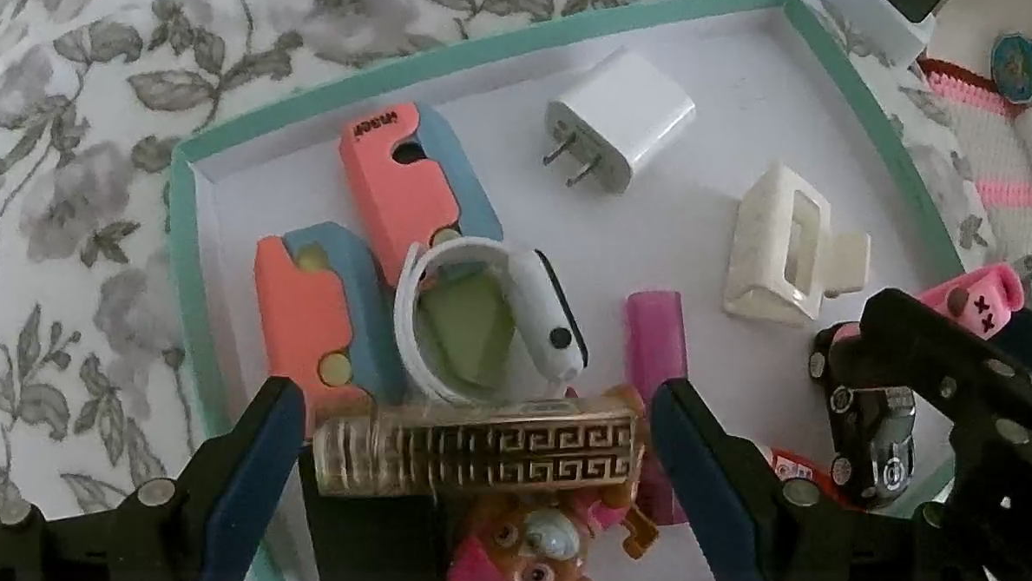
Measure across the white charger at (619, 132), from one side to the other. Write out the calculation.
True size ≈ 3.6 cm
Opposite edges: (572, 88), (646, 157)
Size in the image = √((646 − 572)² + (157 − 88)²) = 101 px
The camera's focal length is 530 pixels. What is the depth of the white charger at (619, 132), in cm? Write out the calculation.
Distance from the camera = focal length × true size / size in the image = 530 × 3.6 / 101 = 18.9 cm
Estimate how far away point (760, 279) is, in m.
0.156
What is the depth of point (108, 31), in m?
0.223
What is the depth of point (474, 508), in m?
0.137
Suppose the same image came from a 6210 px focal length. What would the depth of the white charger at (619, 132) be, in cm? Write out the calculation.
Distance from the camera = focal length × true size / size in the image = 6210 × 3.6 / 101 = 221.3 cm
